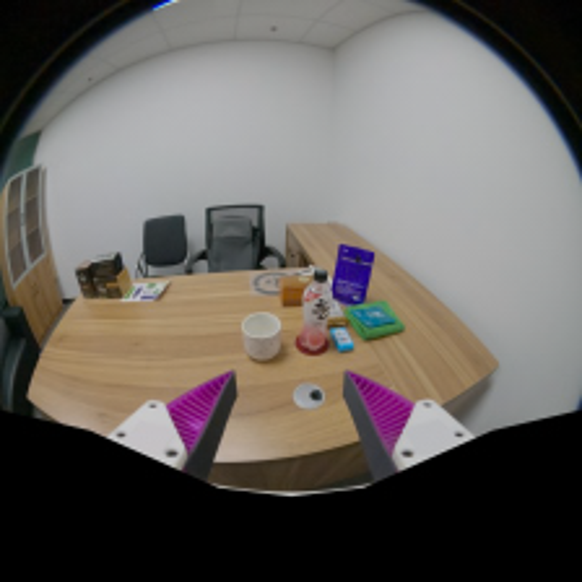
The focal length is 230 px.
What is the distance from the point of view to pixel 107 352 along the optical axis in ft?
1.551

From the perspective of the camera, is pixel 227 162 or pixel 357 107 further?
pixel 227 162

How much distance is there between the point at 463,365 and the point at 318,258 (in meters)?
0.803

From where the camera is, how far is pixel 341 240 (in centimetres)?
137.7

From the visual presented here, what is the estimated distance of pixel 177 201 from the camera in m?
1.646

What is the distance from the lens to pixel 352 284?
733mm

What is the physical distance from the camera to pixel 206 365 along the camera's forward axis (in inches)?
19.79

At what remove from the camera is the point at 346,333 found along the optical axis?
60.1 centimetres

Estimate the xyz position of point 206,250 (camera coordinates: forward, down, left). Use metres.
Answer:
(1.457, -0.269, 0.577)

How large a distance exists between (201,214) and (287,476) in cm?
189.7

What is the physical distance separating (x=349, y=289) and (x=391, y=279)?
334 millimetres

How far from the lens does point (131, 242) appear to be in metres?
1.678

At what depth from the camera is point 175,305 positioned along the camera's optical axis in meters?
0.702

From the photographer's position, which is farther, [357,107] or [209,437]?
[357,107]

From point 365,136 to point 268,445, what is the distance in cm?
166.7

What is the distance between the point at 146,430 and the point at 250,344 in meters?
0.435

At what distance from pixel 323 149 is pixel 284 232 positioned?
2.785ft

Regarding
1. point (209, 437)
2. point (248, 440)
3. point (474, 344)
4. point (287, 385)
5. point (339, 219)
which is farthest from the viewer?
point (339, 219)

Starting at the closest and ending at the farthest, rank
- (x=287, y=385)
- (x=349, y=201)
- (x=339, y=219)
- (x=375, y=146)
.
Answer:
(x=287, y=385) < (x=375, y=146) < (x=349, y=201) < (x=339, y=219)

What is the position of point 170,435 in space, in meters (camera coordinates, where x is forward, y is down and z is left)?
(0.066, 0.058, 0.048)

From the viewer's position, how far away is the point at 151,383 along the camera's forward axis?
42.7cm

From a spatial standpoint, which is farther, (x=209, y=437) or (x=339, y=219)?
(x=339, y=219)

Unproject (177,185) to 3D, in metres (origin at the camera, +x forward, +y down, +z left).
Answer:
(1.581, -0.872, 0.948)
